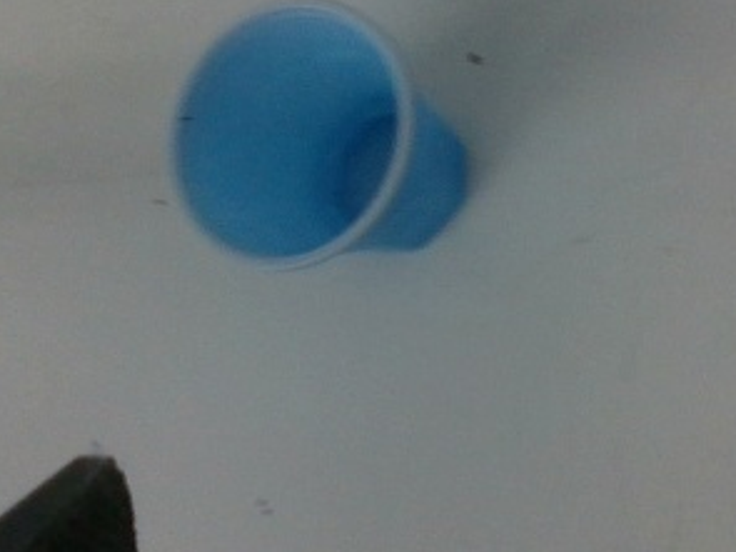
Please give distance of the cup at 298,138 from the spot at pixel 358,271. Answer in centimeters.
About 5.0 centimeters
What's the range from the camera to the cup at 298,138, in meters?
About 0.349 meters
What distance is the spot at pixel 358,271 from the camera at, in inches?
About 14.6 inches
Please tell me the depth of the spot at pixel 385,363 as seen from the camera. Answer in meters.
About 0.363 meters
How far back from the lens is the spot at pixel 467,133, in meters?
About 0.361 meters
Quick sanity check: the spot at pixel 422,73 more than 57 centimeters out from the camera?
No
